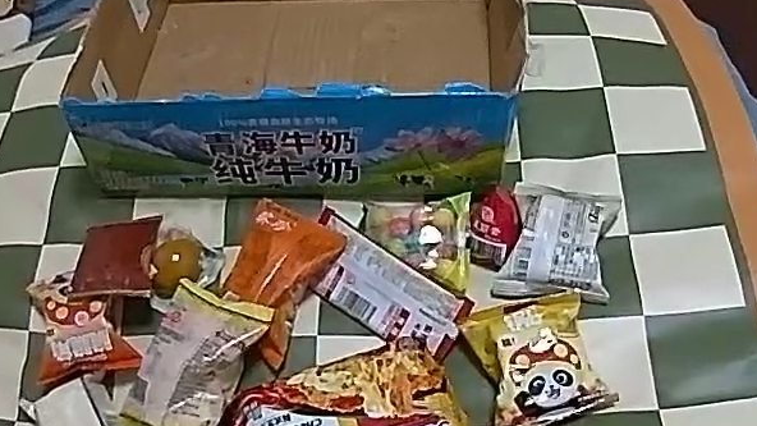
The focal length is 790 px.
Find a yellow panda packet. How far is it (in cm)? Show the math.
Pixel: (532, 352)
Opposite edges: (517, 304), (557, 422)
Size in the image = √((557 − 517)² + (422 − 304)²) = 125 px
Actual size ≈ 8.3 cm
Depth = focal length × actual size ÷ size in the image = 790 × 8.3 ÷ 125 = 52.5 cm
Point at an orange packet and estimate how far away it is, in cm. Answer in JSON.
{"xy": [283, 253], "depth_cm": 54.5}
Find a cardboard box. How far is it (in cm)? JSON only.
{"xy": [347, 51], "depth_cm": 68.9}
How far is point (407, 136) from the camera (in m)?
0.545
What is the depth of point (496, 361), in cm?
50.3
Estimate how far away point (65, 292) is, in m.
0.522
